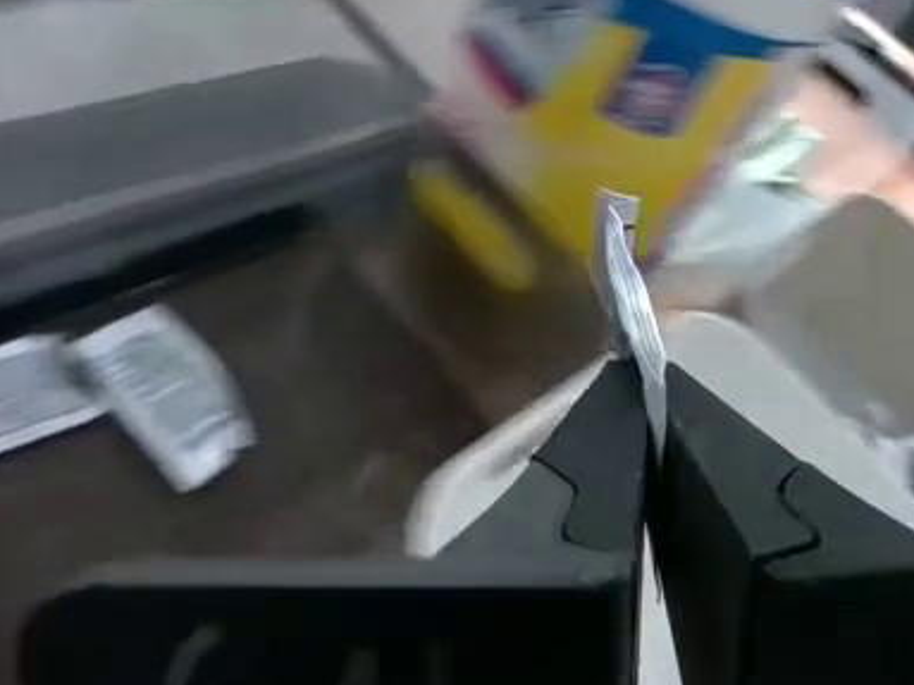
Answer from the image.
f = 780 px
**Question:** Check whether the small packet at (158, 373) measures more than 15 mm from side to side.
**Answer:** Yes

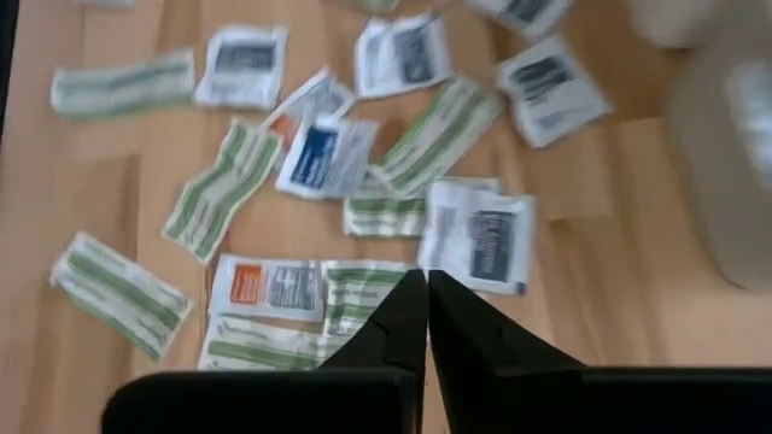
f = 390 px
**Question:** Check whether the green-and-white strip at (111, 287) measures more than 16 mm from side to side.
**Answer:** Yes

